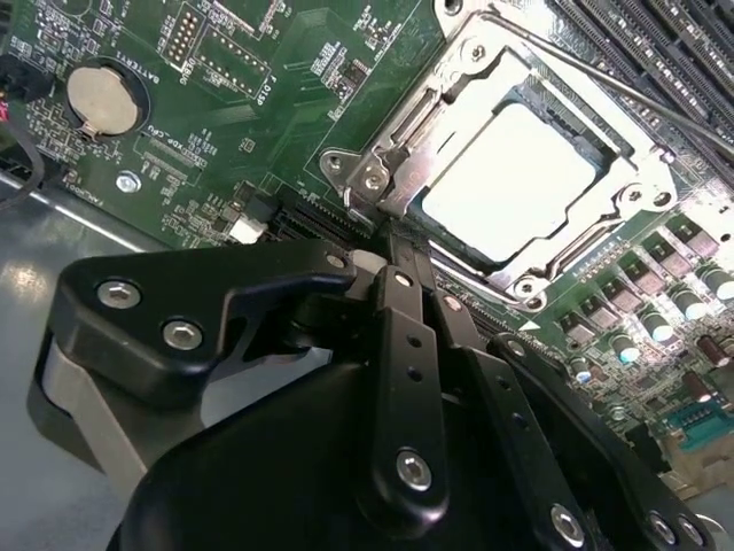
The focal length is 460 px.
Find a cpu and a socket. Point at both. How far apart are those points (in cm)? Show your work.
Cpu: at (509, 183), depth: about 14.2 cm
Socket: at (380, 173), depth: about 14.3 cm
Difference across the image: about 4.1 cm
Depth difference = 14.3 - 14.2 = 0.1 cm
Straight-line distance = sqrt(difference across the image^2 + depth difference^2) = sqrt(4.1^2 + 0.1^2) = 4.1 cm
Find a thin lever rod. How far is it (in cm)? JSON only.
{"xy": [635, 93], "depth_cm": 13.2}
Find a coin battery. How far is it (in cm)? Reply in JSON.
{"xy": [101, 96], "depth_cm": 13.2}
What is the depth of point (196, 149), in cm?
14.7
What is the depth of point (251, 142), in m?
0.145
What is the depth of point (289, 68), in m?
0.132
